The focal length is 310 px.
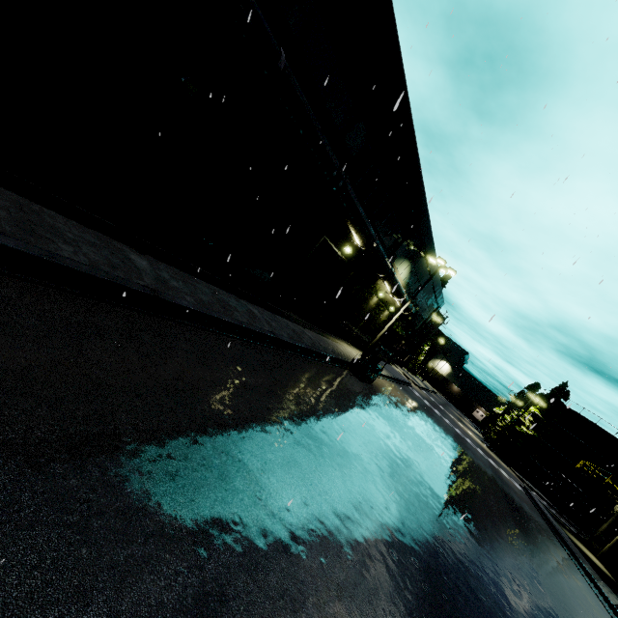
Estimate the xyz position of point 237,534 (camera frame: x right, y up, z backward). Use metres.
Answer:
(-0.83, -2.59, -3.55)

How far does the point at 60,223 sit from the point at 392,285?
19240 millimetres

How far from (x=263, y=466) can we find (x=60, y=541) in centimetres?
287

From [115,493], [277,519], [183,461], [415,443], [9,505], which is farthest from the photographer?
[415,443]

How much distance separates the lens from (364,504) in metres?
6.19

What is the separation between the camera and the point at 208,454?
14.0 ft

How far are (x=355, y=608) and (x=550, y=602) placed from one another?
32.4ft

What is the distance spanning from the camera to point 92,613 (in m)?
2.19

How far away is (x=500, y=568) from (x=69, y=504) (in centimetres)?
1100

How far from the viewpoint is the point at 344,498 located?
5828mm

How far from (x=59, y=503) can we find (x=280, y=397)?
17.3ft

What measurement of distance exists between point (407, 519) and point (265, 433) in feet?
13.6

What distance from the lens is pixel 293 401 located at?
8008 millimetres

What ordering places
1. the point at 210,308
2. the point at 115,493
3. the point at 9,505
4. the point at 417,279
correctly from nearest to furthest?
the point at 9,505 → the point at 115,493 → the point at 210,308 → the point at 417,279

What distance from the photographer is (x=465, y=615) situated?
5.46m

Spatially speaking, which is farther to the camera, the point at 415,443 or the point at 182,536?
the point at 415,443

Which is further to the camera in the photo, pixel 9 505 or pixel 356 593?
pixel 356 593

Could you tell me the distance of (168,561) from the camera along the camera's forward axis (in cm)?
281

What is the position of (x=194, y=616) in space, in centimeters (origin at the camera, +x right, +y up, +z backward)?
(-96, -259, -260)

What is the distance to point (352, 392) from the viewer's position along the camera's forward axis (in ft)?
44.9

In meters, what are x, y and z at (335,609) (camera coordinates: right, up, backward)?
(0.31, -3.55, -3.65)

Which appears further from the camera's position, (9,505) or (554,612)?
(554,612)

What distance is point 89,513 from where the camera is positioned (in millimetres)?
2684
